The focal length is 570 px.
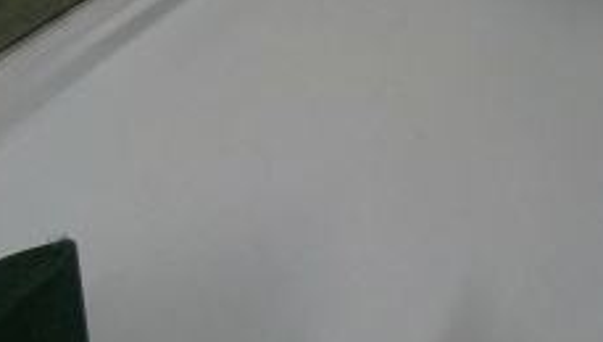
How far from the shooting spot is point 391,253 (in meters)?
0.171

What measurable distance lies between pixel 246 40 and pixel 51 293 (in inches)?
7.01

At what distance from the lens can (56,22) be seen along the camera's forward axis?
237 millimetres

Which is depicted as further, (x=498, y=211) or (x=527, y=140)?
(x=527, y=140)

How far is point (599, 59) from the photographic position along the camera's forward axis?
255 millimetres

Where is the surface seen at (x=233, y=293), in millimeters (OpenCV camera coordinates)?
(-19, 34, 156)

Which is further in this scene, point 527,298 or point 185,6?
point 185,6

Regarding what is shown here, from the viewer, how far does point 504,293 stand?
164 millimetres

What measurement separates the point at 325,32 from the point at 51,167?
12.5cm

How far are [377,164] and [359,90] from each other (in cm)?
4.0

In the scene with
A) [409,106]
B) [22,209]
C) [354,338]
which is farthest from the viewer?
[409,106]

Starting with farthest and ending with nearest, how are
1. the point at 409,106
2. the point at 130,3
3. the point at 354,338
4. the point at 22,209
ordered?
the point at 130,3 → the point at 409,106 → the point at 22,209 → the point at 354,338

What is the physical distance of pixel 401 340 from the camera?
150 millimetres

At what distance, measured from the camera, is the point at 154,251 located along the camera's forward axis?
0.538 feet

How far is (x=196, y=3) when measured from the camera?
0.257 m

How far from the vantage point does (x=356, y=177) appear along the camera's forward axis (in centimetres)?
19.2

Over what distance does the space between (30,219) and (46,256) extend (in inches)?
3.85

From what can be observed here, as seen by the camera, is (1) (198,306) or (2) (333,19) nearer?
(1) (198,306)

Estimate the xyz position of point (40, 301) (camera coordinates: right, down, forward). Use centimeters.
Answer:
(-3.4, 1.7, 7.5)

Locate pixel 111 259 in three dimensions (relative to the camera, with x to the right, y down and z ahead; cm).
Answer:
(-5.3, 2.5, 16.1)

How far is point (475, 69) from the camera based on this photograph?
0.241 meters

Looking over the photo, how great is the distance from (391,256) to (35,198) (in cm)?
10.8

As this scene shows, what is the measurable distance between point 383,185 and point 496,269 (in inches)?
1.78
